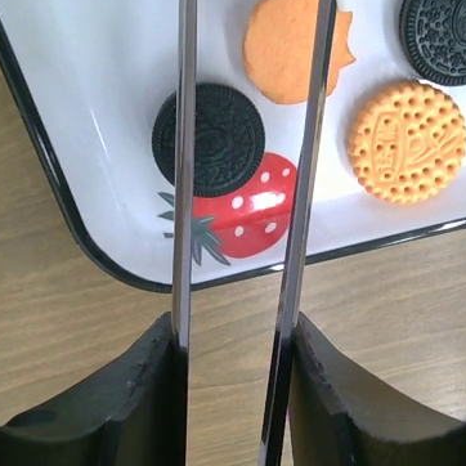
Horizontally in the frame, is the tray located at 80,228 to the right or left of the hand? left
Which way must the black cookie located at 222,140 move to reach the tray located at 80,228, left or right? left
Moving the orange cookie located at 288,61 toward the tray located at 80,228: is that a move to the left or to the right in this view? left
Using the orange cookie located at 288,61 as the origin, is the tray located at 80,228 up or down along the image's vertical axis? down
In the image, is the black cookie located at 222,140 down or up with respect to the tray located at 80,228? up
